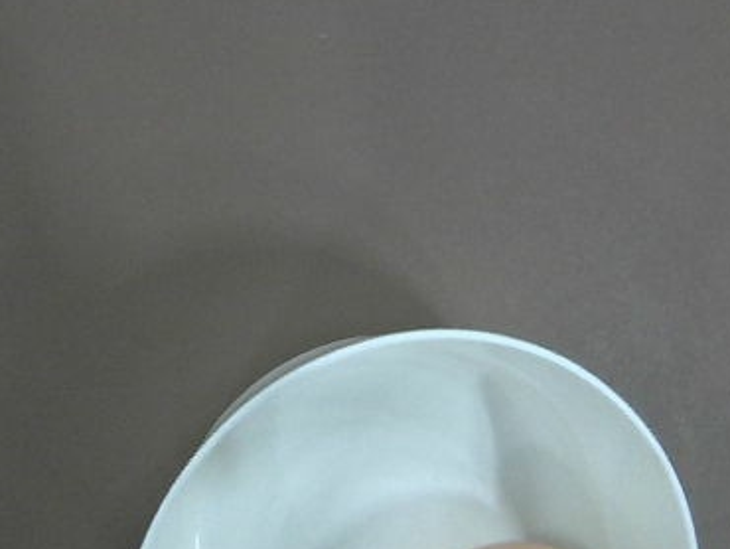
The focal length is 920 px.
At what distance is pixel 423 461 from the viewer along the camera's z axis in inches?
8.69

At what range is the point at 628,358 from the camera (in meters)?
0.24

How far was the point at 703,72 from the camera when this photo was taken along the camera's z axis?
0.24 m

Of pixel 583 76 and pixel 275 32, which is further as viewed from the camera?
pixel 583 76

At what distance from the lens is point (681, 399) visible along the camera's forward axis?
0.25 metres

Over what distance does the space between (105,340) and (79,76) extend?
0.199ft

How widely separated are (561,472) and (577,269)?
1.98 inches

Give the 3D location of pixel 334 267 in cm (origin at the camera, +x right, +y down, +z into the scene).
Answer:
(-0.7, -0.2, 22.2)

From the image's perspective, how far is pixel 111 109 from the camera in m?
0.20

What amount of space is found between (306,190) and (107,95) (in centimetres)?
5.1

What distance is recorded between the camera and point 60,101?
0.658 feet

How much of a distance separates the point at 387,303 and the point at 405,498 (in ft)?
0.15

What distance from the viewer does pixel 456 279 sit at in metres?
0.23

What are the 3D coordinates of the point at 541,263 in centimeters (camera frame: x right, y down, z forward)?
(4.4, -0.3, 23.5)

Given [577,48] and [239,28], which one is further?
[577,48]

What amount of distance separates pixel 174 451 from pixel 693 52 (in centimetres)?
16.3

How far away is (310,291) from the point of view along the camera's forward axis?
0.22 m

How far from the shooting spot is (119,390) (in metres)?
0.21

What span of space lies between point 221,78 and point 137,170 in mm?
29

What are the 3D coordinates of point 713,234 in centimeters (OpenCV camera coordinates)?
(9.1, -1.1, 24.5)
